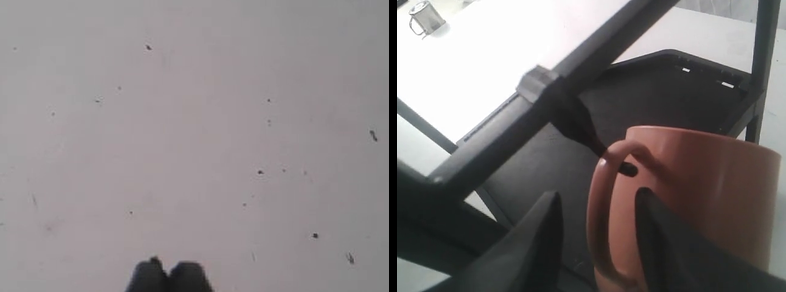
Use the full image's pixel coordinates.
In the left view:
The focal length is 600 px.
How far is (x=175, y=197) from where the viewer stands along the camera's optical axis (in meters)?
0.28

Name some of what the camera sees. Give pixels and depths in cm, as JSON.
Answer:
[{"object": "white table", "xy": [139, 63], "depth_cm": 34.7}]

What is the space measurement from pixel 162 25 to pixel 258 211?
0.15 metres

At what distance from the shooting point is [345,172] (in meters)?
0.30

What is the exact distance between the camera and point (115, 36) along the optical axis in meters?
0.36

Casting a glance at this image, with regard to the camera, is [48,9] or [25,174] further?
[48,9]

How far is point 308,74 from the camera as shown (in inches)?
13.75

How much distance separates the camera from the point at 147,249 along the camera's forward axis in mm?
262

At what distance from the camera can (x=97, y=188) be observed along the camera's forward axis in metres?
0.28

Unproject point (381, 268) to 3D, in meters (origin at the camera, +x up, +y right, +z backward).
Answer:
(-0.052, 0.080, -0.263)

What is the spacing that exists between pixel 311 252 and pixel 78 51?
0.18 meters

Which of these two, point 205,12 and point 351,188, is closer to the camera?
point 351,188

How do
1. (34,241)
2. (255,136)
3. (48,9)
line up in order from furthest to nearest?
(48,9) → (255,136) → (34,241)

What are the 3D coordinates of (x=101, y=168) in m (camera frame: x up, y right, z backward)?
(-0.011, -0.046, -0.293)

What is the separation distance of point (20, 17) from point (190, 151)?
151 millimetres

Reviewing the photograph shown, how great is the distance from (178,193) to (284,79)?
4.06 inches

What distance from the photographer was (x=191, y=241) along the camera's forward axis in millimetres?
267

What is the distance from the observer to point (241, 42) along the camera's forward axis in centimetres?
36.6
